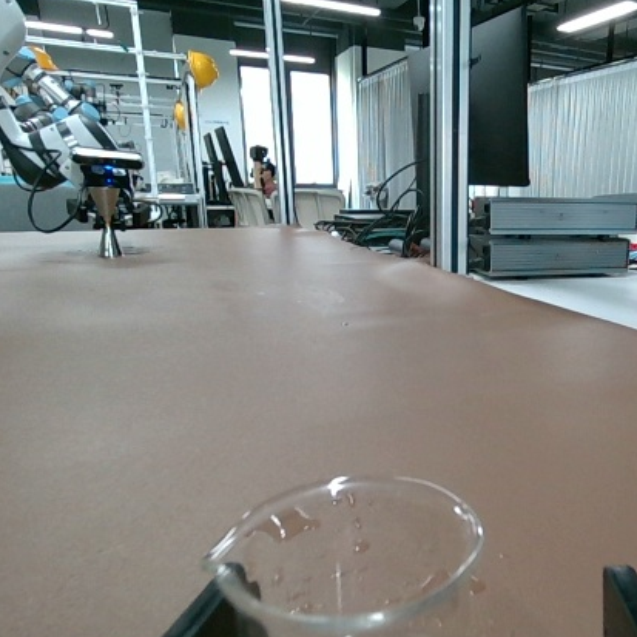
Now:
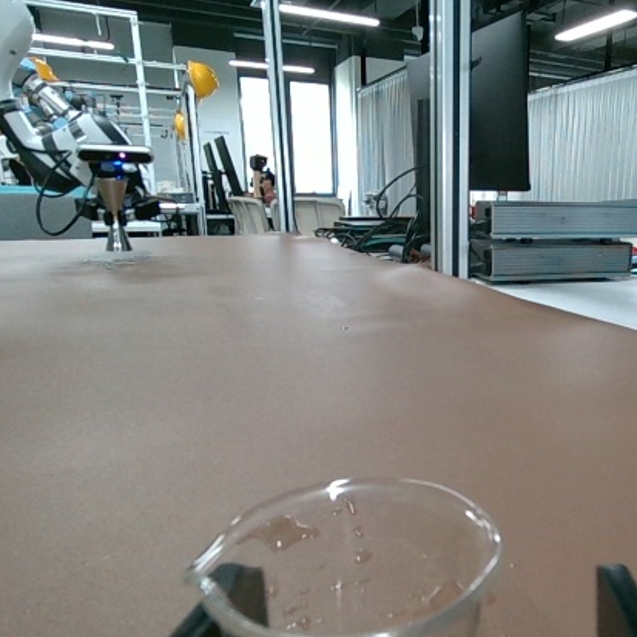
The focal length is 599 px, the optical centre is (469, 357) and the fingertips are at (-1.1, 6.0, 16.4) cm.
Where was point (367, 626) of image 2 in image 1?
[365, 609]
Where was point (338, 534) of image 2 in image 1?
[338, 526]
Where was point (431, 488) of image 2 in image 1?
[422, 485]
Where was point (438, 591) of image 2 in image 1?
[430, 579]
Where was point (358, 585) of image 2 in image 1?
[357, 573]
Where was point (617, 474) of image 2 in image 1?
[608, 471]
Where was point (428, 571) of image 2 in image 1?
[420, 561]
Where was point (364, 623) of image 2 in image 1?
[362, 607]
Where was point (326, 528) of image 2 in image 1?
[327, 520]
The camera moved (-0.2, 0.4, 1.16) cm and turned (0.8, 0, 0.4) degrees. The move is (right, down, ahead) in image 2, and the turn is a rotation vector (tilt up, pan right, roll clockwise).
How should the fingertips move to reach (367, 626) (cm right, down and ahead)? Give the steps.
Same point in image 1: (365, 609)
Lens distortion: small
Without the rotation = (365, 609) rotated by (-0.8, 0, -0.4) degrees = (366, 620)
Parallax in y = 620 - 626 = -6 px, too small to triangulate
Depth ~ 15.9 cm
Right of the camera = (x - centre x) * depth / focal length = (367 - 469) * 15.9 / 599 = -2.7 cm
Down from the camera = (y - centre y) * depth / focal length = (626 - 357) * 15.9 / 599 = 7.1 cm
Offset = (right, down, depth) - fingertips = (-2.7, 7.1, 15.9) - (-1.1, 6.0, 16.4) = (-1.6, 1.1, -0.5) cm
Between the fingers? maybe
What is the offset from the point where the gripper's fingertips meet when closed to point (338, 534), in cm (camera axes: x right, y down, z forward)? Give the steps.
Same point in image 1: (338, 526)
Lens distortion: small
Without the rotation = (338, 526) rotated by (-0.8, 0, -0.4) degrees = (339, 536)
Parallax in y = 536 - 534 = 2 px, too small to triangulate
Depth ~ 17.1 cm
Right of the camera = (x - centre x) * depth / focal length = (338 - 469) * 17.1 / 599 = -3.7 cm
Down from the camera = (y - centre y) * depth / focal length = (534 - 357) * 17.1 / 599 = 5.1 cm
Offset = (right, down, depth) - fingertips = (-3.7, 5.1, 17.1) - (-1.1, 6.0, 16.4) = (-2.6, -0.9, 0.7) cm
Between the fingers? maybe
